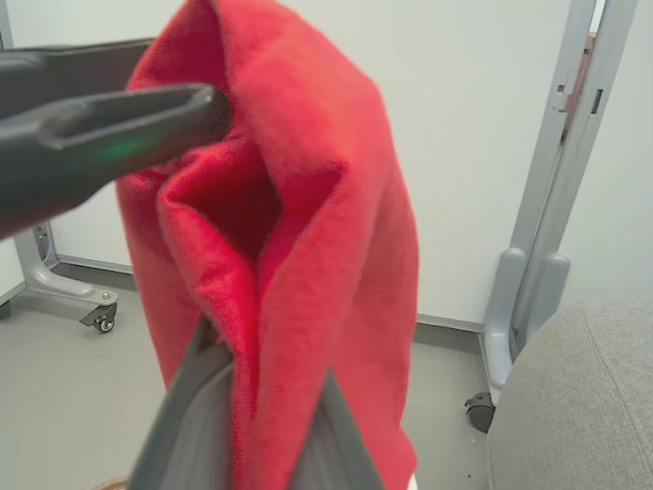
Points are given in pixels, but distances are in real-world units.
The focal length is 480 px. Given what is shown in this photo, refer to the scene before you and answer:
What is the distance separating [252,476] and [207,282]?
3.1 cm

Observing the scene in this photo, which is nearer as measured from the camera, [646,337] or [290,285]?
[290,285]

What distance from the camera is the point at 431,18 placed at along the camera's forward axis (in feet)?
2.458

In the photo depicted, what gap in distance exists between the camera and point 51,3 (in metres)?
0.800

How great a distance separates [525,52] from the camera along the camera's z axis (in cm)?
75.3

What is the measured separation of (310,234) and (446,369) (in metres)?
0.921

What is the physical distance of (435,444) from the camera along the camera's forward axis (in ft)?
2.523

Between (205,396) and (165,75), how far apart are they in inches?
2.71

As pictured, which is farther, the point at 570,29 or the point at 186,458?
the point at 570,29

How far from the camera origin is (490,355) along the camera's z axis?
34.00 inches

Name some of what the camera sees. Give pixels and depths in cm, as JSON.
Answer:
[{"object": "clothing", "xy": [296, 215], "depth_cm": 8.0}]

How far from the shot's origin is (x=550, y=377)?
1.626 ft

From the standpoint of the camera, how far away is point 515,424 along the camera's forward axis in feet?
1.735

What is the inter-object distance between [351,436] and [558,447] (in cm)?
42.7

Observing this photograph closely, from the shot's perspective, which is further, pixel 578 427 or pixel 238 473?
pixel 578 427

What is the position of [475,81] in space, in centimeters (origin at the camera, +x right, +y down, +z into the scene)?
(22.3, -25.0, 77.8)

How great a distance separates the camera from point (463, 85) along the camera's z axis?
783 mm

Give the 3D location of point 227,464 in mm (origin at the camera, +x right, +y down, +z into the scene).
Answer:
(-14, 31, 65)
